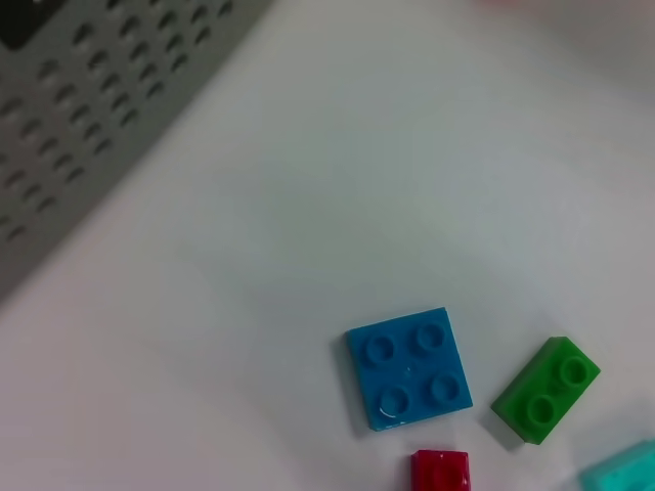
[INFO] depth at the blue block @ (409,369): 190 millimetres
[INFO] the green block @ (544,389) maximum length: 32 millimetres
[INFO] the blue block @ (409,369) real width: 32 millimetres
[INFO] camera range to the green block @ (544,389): 191 millimetres
